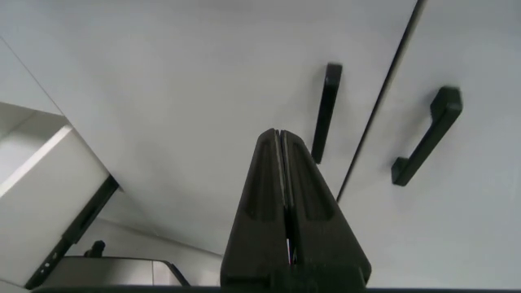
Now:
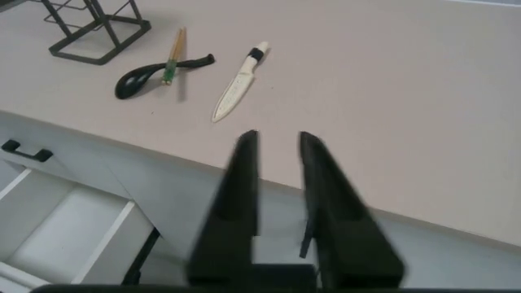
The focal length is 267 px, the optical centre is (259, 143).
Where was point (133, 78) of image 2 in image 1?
out of view
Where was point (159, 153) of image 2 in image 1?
out of view
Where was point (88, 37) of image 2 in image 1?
out of view
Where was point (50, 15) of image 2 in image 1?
out of view
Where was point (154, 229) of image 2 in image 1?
[109, 176]
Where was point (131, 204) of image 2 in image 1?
[67, 129]
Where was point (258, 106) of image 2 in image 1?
out of view
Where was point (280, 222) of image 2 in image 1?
[278, 96]
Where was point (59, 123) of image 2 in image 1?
out of view
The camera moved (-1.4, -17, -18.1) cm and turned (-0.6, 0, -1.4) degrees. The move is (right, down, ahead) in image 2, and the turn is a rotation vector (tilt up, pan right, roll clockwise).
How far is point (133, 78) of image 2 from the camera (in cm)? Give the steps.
Match in image 1: out of view, so can't triangulate
Depth by eye ≈ 40.6 cm
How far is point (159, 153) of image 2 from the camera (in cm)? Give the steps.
Match in image 1: out of view, so can't triangulate
Depth by eye ≈ 34.1 cm
